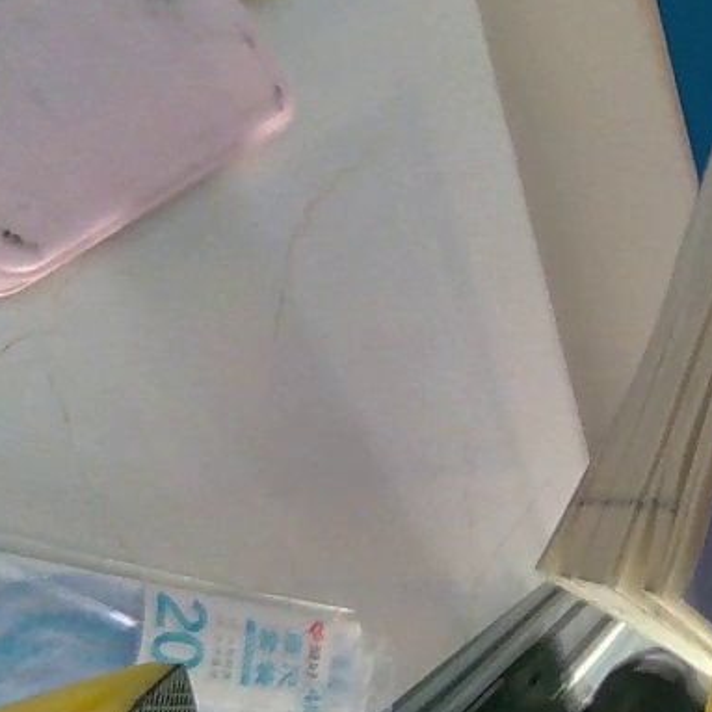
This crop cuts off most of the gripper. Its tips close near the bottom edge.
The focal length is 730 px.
From the current fingertip position, the pink case at (x=49, y=112) is reached by moving 15 cm left, 6 cm up and 23 cm forward.
